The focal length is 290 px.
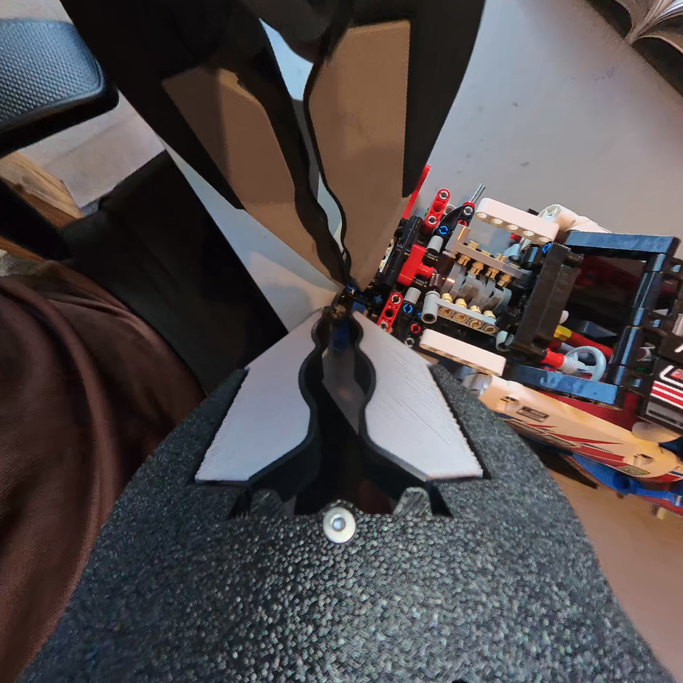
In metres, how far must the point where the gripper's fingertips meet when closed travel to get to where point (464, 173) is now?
0.131

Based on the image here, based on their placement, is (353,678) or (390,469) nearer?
(353,678)

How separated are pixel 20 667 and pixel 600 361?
27.2 cm

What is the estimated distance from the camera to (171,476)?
0.063m

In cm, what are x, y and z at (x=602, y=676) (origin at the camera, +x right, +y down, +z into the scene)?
(3.4, 4.3, 3.7)

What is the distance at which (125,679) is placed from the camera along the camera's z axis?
0.119 feet

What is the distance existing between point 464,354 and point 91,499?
200 mm

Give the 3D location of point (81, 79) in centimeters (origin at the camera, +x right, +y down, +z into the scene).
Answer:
(-19.2, -19.3, 21.1)

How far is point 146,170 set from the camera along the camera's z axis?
11.06 inches

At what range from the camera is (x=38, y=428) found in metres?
0.141

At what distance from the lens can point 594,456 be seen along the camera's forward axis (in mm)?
140

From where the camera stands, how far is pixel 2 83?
0.199m

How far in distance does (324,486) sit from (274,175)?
0.165m

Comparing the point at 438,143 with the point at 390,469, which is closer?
the point at 390,469

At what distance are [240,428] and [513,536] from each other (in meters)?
0.064

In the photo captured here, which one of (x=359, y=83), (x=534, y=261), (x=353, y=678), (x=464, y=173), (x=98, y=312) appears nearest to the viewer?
(x=353, y=678)

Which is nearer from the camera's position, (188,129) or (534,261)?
(188,129)

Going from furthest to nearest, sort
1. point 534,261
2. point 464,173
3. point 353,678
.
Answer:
point 464,173 > point 534,261 > point 353,678

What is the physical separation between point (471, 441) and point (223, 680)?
0.062 meters

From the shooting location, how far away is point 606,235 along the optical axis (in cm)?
12.9

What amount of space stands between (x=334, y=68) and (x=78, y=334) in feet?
0.708

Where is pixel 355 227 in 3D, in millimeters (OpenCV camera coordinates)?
(5, -42, 104)

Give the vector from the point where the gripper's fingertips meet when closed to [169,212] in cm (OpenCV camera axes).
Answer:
(-15.7, -10.4, 10.9)

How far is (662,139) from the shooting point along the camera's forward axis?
0.194 meters

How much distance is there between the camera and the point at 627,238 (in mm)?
124

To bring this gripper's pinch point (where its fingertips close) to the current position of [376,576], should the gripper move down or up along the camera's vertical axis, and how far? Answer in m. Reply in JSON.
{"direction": "down", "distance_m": 0.051}

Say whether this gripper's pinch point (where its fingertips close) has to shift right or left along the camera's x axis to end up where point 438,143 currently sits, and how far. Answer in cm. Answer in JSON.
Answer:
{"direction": "right", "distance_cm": 6.5}
